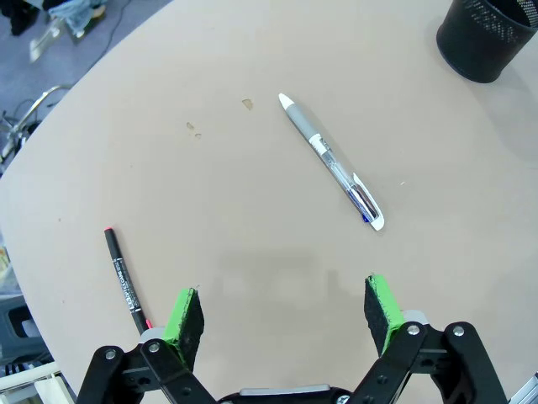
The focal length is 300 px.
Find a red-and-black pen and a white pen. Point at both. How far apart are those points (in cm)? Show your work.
Red-and-black pen: pixel (127, 282), depth ≈ 26.1 cm
White pen: pixel (332, 161), depth ≈ 24.3 cm
Difference in the image plane ≈ 21.5 cm
Depth difference = 26.1 - 24.3 = 1.8 cm
Straight-line distance = √(difference in the image plane² + depth difference²) = √(21.5² + 1.8²) = 21.6 cm
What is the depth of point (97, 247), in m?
0.278
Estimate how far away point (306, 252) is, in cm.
24.5
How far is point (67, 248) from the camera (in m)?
0.286
